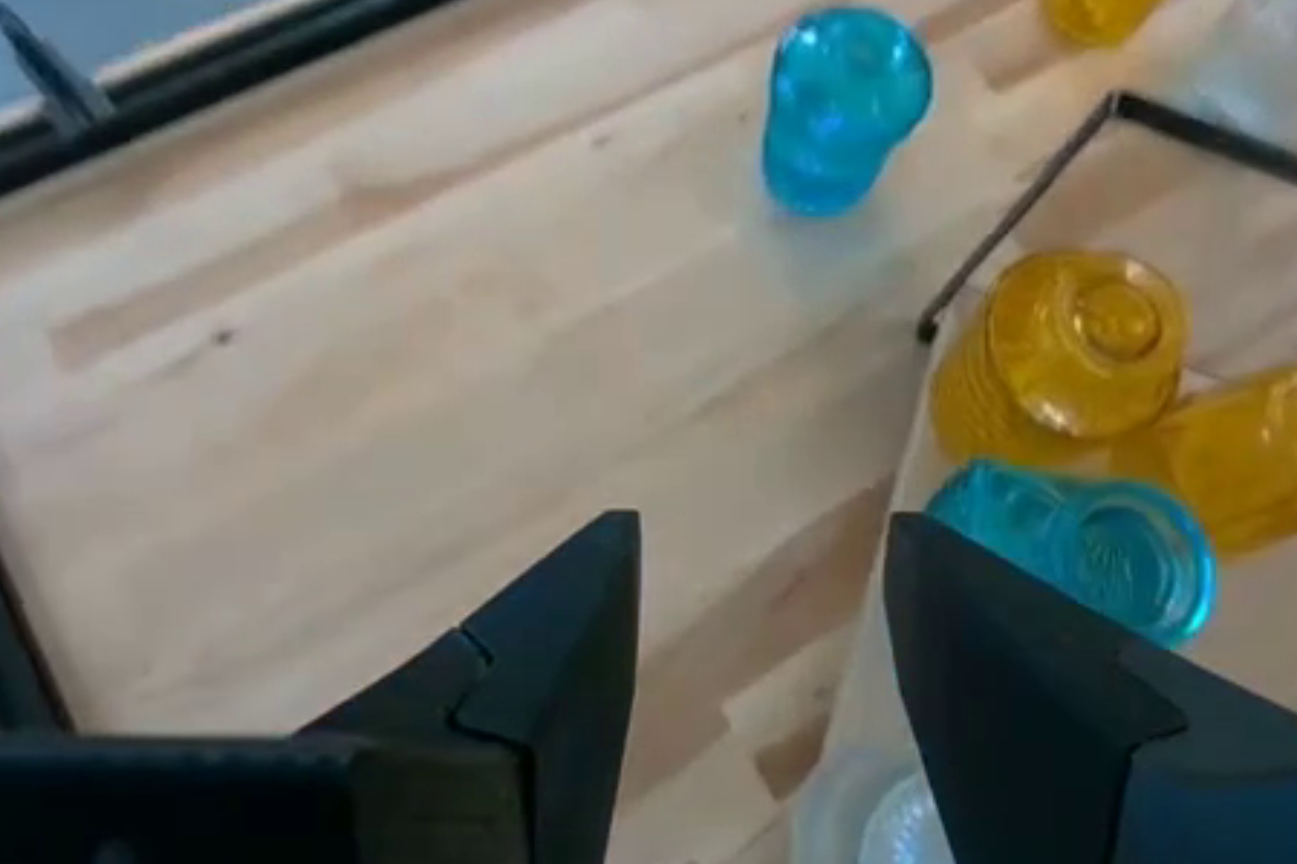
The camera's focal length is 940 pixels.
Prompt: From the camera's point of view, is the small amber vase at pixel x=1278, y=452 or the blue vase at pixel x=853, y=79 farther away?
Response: the blue vase

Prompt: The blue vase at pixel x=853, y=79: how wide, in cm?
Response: 6.1 centimeters

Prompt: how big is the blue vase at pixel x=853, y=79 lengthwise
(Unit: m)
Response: 0.093 meters

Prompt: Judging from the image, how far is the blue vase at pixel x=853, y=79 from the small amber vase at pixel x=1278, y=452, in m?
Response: 0.211 meters

